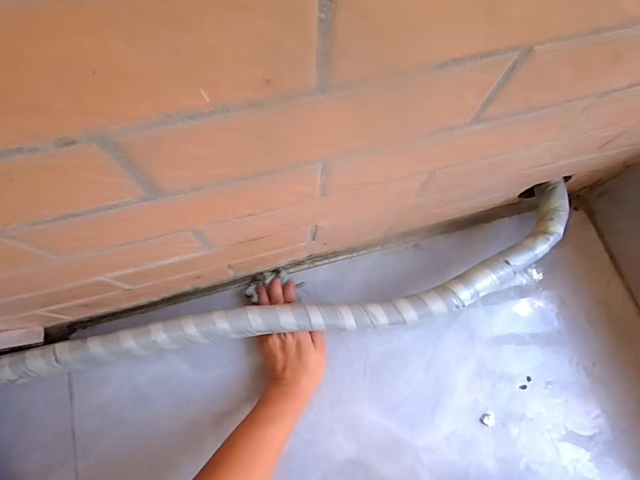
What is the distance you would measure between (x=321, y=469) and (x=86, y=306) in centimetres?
34.4

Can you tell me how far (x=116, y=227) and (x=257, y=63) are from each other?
0.165 metres

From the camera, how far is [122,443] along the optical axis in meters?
0.439

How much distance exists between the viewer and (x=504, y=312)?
0.505 meters

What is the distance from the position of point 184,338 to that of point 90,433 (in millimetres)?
186

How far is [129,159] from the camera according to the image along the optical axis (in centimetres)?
17.4

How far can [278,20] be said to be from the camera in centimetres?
12.5

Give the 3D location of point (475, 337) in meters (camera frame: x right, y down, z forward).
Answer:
(0.211, 0.132, 0.493)

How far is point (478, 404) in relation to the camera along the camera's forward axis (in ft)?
1.545

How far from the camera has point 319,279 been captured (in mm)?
513

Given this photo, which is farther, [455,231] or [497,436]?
[455,231]

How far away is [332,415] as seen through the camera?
45.9cm

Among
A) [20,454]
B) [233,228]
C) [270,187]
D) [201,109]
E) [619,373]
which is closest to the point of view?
[201,109]

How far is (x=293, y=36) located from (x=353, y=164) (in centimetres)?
12.4

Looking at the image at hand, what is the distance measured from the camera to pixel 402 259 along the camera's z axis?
1.709ft

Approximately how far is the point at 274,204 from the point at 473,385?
380 millimetres

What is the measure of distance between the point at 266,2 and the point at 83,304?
41.5cm

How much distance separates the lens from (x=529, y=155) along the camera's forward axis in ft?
1.120

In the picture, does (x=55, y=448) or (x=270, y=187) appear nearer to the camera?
(x=270, y=187)

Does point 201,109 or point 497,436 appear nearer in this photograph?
point 201,109

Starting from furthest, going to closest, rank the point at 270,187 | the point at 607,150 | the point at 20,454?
the point at 20,454
the point at 607,150
the point at 270,187

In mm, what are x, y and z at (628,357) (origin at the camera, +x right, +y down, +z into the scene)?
(421, 160, 498)

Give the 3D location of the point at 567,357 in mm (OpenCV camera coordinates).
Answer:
(337, 160, 496)
